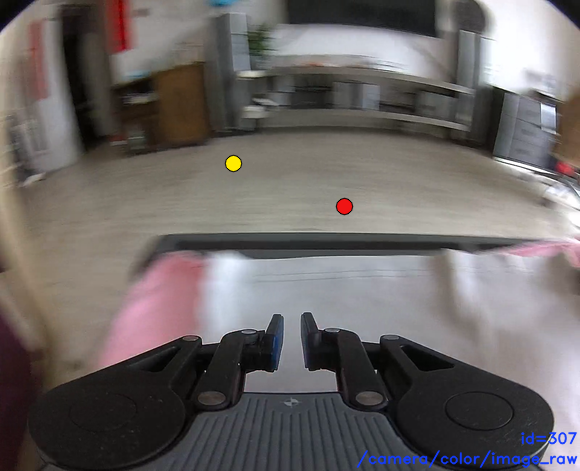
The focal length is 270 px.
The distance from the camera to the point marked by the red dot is 1071 millimeters.
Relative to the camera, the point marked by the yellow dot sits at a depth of 1444 millimeters.
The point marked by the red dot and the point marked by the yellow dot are 734 millimeters apart.
